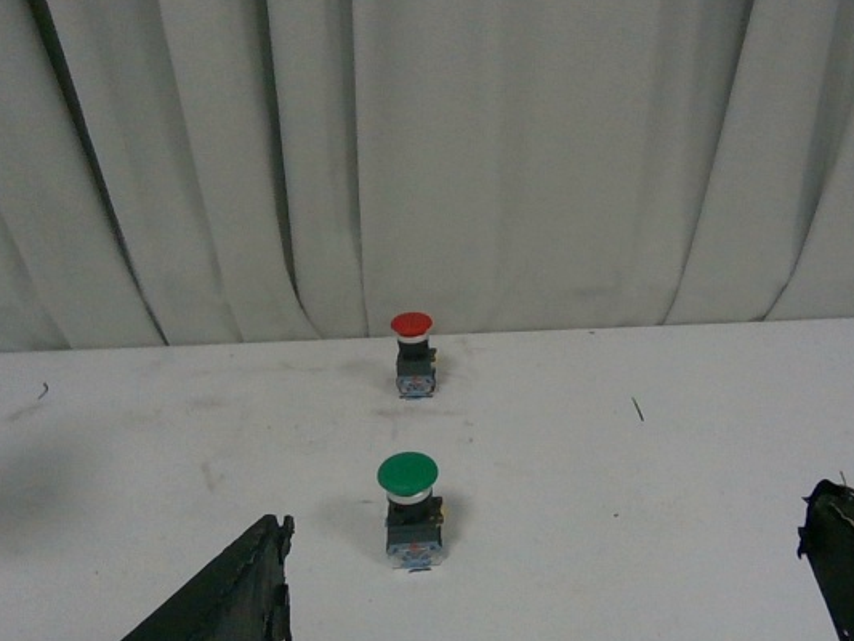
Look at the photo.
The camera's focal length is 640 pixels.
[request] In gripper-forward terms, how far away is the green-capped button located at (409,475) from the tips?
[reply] 0.240 meters.
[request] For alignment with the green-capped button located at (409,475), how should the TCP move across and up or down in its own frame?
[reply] Left by 0.047 meters; down by 0.186 meters.
